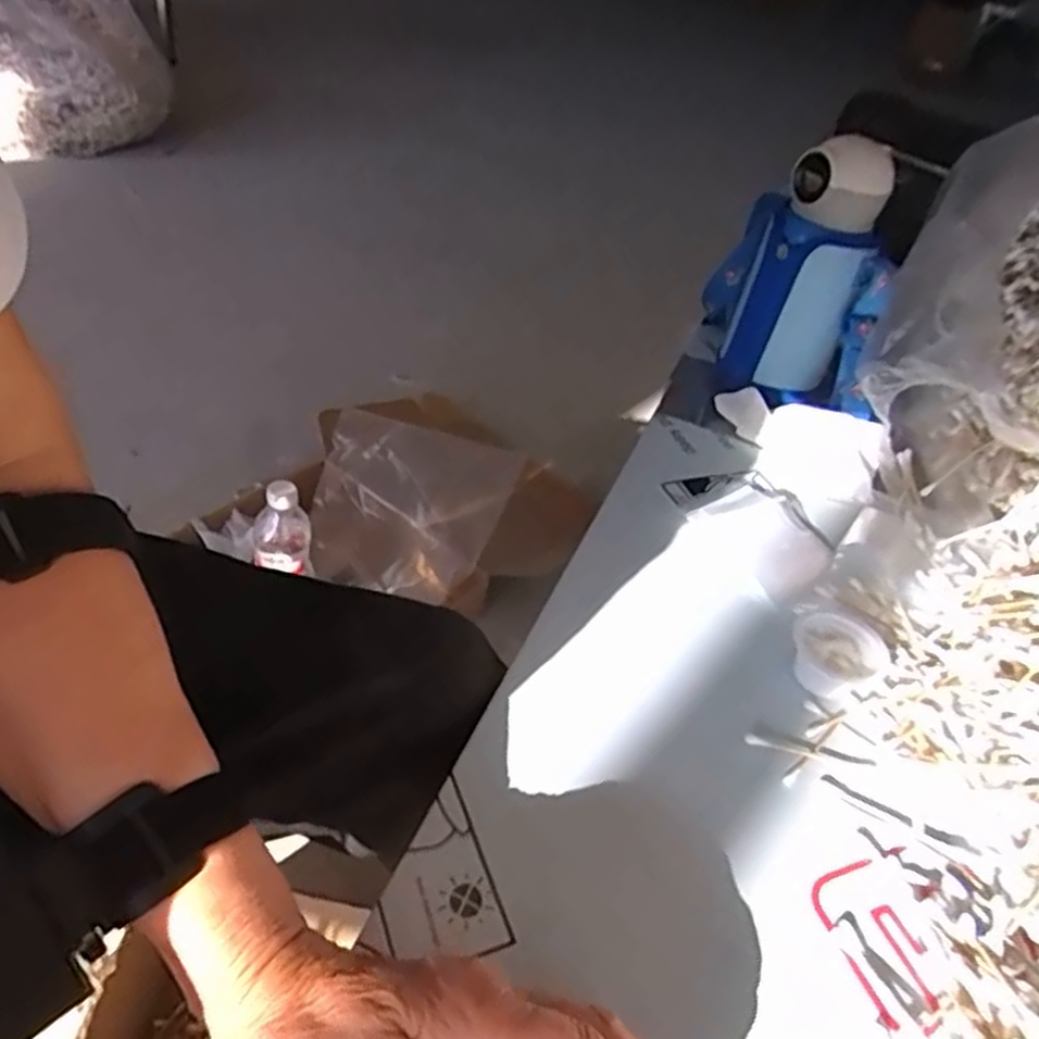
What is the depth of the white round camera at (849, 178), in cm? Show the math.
Edges: (790, 183), (895, 183)
Actual size: about 8.2 cm
Size in the image = 895 - 790 = 105 px
Focal length: about 790 px
Depth = focal length * actual size / size in the image = 790 * 8.2 / 105 = 61.7 cm
